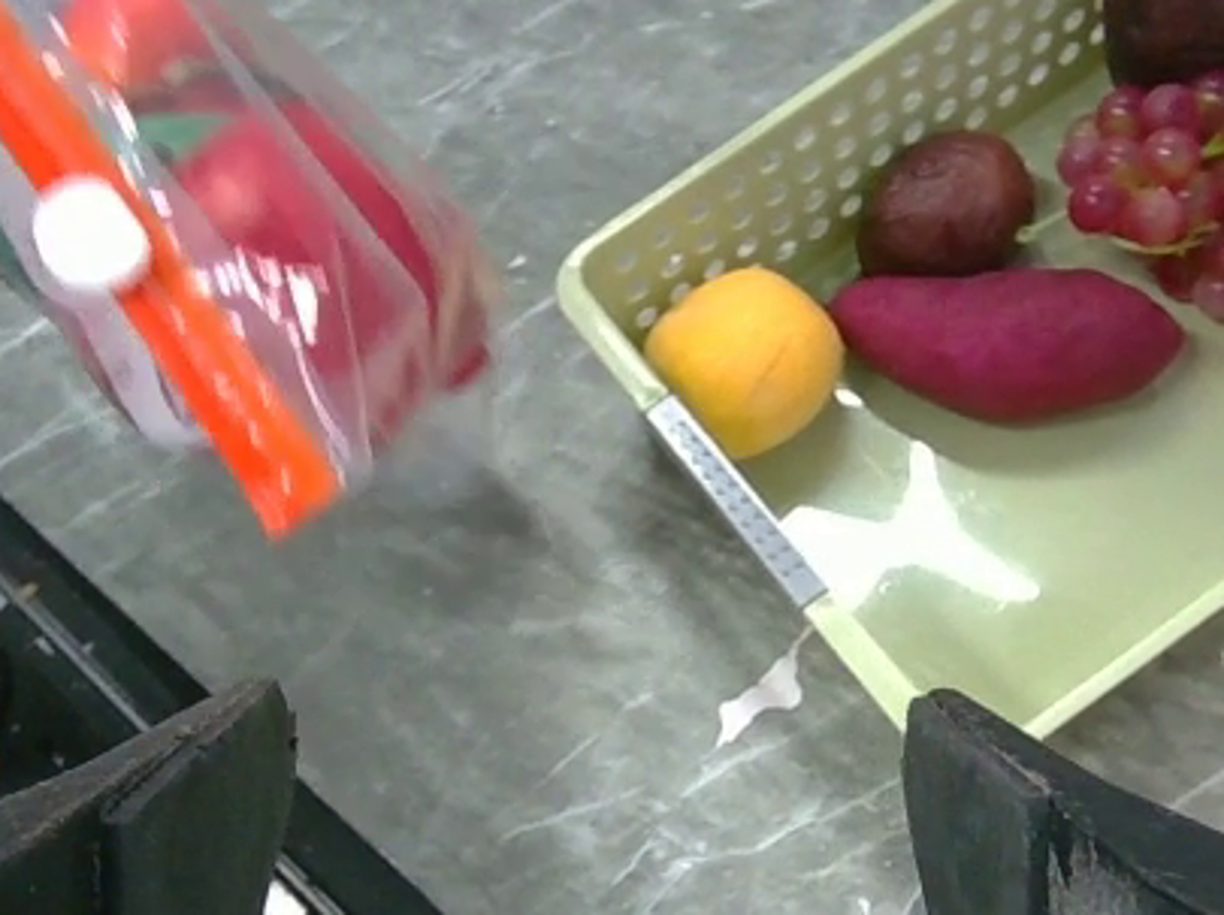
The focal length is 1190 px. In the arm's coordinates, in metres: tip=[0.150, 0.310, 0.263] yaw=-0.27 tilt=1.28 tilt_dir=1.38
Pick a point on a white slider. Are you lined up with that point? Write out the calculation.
White slider: pixel (95, 234)
Going straight down, the gripper lands at: (816, 913)
Gap right in the image ≈ -0.074 m
Gap up in the image ≈ 0.069 m
Image right, in the arm's axes = (cos(yaw), sin(yaw)) = (cos(-0.27), sin(-0.27)) = (0.964, -0.267)
Image up, in the arm's axes = (-sin(yaw), cos(yaw)) = (0.267, 0.964)
Move = gap right × image right + gap up × image up = -0.074 × (0.964, -0.267) + 0.069 × (0.267, 0.964) = (-0.053, 0.086) m
Target = tip + move = (0.150, 0.310) + (-0.053, 0.086) = (0.097, 0.396) m
Distance to move = √((-0.053)² + 0.086²) = 0.101 m
Lined up (within 0.02 m)? 0.101 ≥ 0.02, so no
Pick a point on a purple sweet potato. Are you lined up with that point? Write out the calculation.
Purple sweet potato: pixel (1001, 342)
Going straight down, the gripper lands at: (816, 913)
Gap right in the image ≈ 0.073 m
Gap up in the image ≈ 0.173 m
Image right, in the arm's axes = (cos(yaw), sin(yaw)) = (cos(-0.27), sin(-0.27)) = (0.964, -0.267)
Image up, in the arm's axes = (-sin(yaw), cos(yaw)) = (0.267, 0.964)
Move = gap right × image right + gap up × image up = 0.073 × (0.964, -0.267) + 0.173 × (0.267, 0.964) = (0.117, 0.147) m
Target = tip + move = (0.150, 0.310) + (0.117, 0.147) = (0.267, 0.457) m
Distance to move = √(0.117² + 0.147²) = 0.188 m
Lined up (within 0.02 m)? 0.188 ≥ 0.02, so no
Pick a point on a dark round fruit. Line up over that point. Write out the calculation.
Dark round fruit: pixel (947, 200)
Going straight down, the gripper lands at: (816, 913)
Gap right in the image ≈ 0.061 m
Gap up in the image ≈ 0.227 m
Image right, in the arm's axes = (cos(yaw), sin(yaw)) = (cos(-0.27), sin(-0.27)) = (0.964, -0.267)
Image up, in the arm's axes = (-sin(yaw), cos(yaw)) = (0.267, 0.964)
Move = gap right × image right + gap up × image up = 0.061 × (0.964, -0.267) + 0.227 × (0.267, 0.964) = (0.119, 0.203) m
Target = tip + move = (0.150, 0.310) + (0.119, 0.203) = (0.269, 0.513) m
Distance to move = √(0.119² + 0.203²) = 0.235 m
Lined up before moving (within 0.02 m)? 0.235 ≥ 0.02, so no
